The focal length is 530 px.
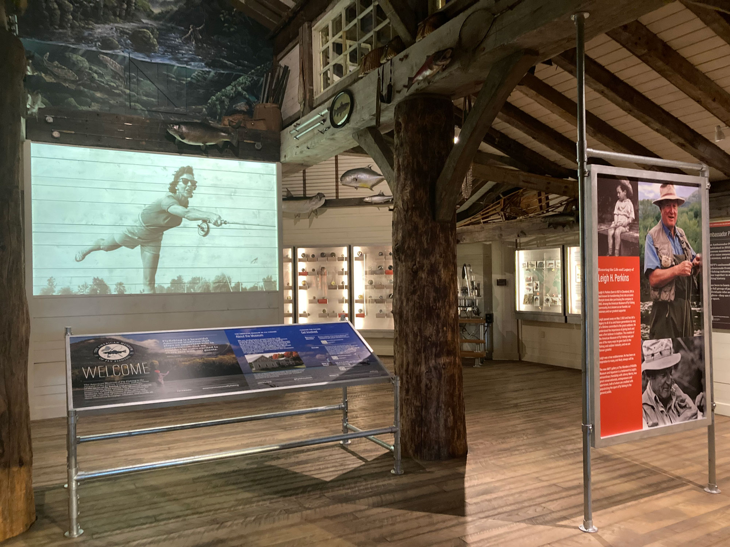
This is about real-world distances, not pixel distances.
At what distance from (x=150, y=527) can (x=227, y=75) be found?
281 inches

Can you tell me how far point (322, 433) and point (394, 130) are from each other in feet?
9.81

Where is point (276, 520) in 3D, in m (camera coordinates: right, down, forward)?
(-0.56, 1.55, 3.35)

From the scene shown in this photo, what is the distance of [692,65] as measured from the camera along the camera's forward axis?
451 cm

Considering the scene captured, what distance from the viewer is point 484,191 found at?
9.90m

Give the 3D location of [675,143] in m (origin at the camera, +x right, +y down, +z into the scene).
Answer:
(3.15, -1.32, 5.41)

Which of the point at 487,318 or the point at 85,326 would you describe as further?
the point at 487,318

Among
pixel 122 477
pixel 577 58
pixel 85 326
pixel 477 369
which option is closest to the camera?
pixel 577 58

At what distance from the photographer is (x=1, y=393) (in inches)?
123

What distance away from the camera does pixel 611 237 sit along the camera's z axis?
10.5 feet

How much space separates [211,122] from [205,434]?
13.5 feet

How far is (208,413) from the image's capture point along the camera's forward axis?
6.28m

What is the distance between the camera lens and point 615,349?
10.6 ft

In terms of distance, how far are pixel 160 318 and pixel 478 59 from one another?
495cm

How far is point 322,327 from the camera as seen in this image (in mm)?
4445

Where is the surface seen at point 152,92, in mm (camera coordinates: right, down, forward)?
(-3551, -3027, 8891)

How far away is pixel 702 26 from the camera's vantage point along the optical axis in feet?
13.4

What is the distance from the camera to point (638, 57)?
434cm

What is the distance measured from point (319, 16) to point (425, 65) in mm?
3518

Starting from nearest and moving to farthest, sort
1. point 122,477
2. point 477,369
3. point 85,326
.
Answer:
point 122,477
point 85,326
point 477,369

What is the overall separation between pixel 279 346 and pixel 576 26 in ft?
9.65

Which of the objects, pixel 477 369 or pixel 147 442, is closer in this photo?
pixel 147 442

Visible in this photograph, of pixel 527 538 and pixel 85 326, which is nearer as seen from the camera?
pixel 527 538
